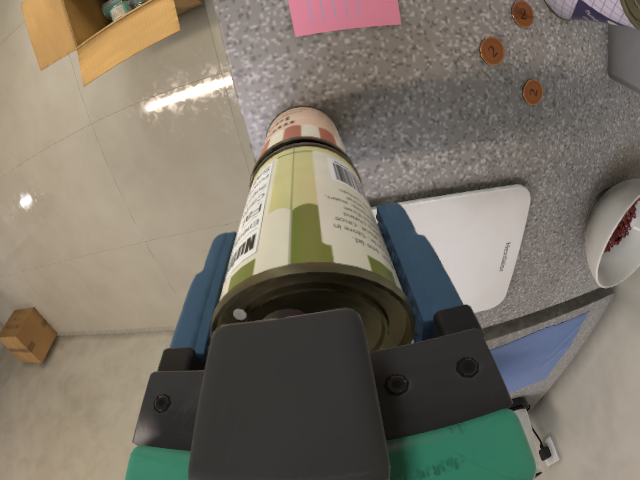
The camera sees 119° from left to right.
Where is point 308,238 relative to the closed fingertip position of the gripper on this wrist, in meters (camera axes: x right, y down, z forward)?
(0.002, 0.002, -0.052)

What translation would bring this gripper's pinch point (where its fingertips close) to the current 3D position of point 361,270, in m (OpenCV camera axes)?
(0.014, 0.009, -0.060)

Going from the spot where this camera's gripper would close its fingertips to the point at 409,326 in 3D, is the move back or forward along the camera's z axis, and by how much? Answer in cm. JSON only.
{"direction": "back", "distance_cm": 4.8}

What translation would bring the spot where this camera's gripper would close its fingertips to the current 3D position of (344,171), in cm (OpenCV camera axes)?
(1.5, -2.6, -0.6)

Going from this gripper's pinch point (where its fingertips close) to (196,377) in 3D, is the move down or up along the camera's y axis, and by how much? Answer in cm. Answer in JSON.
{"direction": "down", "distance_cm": 3.2}

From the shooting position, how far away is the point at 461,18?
0.174 meters

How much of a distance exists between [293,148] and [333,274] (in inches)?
3.35

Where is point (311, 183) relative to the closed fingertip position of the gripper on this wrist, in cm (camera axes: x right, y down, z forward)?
(0.2, -1.7, -2.6)

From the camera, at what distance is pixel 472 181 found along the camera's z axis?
257 millimetres

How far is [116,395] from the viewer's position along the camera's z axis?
1.305 metres

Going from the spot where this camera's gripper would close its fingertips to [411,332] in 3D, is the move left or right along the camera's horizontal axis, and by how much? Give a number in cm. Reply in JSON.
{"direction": "right", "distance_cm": 3.0}

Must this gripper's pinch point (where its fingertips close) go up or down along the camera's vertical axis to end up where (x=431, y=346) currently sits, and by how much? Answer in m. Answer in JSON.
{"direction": "down", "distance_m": 0.024}

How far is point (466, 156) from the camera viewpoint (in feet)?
0.795

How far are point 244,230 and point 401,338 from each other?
0.058 meters

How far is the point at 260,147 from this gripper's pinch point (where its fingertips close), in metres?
0.131

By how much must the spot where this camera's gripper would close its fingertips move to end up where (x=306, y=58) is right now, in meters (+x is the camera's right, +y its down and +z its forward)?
(-0.005, -0.127, 0.065)

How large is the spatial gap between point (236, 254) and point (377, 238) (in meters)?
0.041

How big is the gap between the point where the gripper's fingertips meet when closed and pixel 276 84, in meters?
0.136

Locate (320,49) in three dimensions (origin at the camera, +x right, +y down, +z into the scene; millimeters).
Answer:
(0, -135, 190)

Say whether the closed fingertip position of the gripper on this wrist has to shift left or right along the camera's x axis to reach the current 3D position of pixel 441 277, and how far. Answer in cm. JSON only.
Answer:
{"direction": "right", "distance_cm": 3.9}
